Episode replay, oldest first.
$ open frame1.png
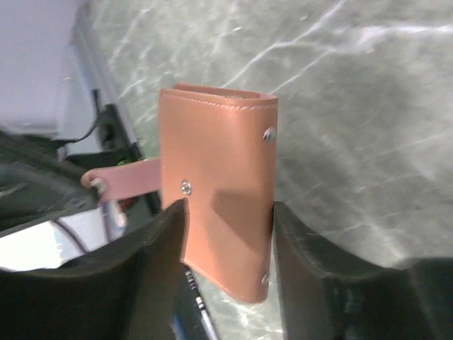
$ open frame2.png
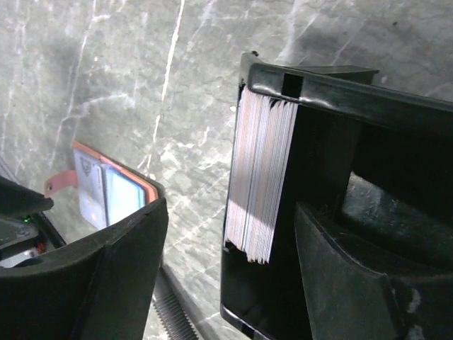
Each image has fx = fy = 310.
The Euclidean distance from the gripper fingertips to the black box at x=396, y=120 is 8.8 centimetres.
